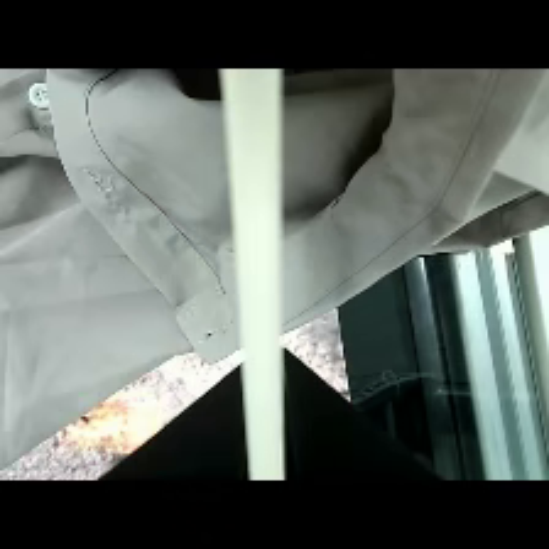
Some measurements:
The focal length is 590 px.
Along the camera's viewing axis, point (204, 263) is 268 millimetres out.
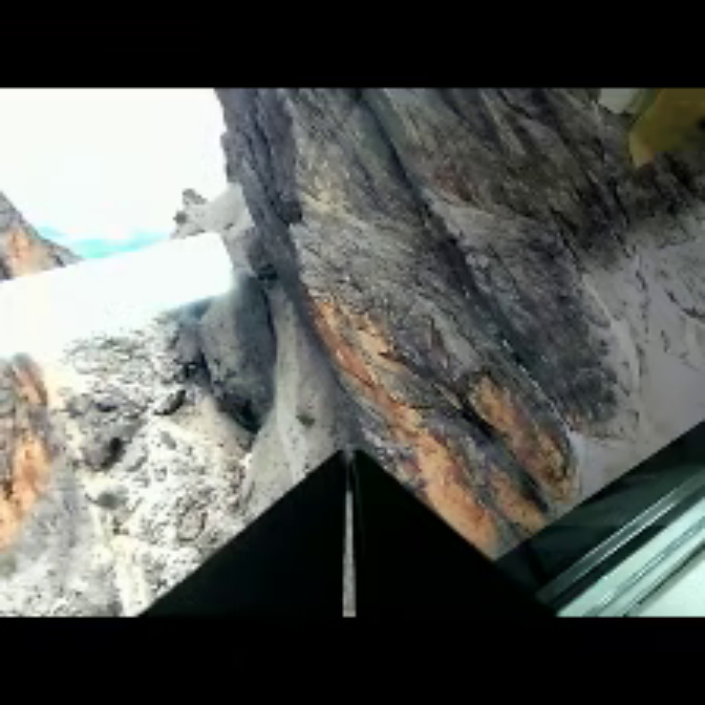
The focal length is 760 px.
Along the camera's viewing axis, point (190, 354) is 577 millimetres out.
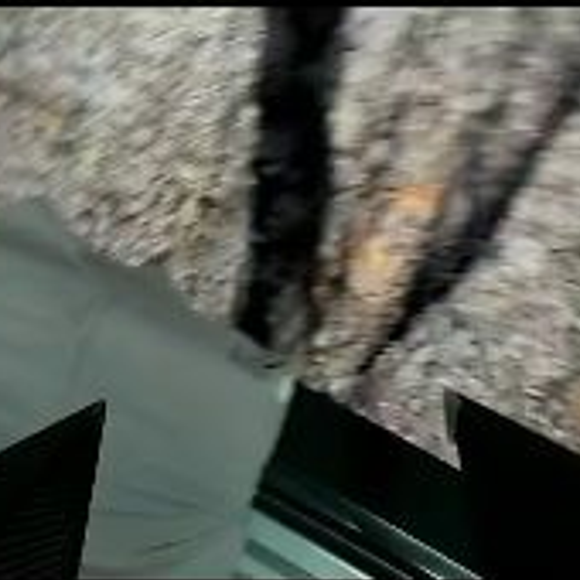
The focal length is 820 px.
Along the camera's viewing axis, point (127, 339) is 410 millimetres out.
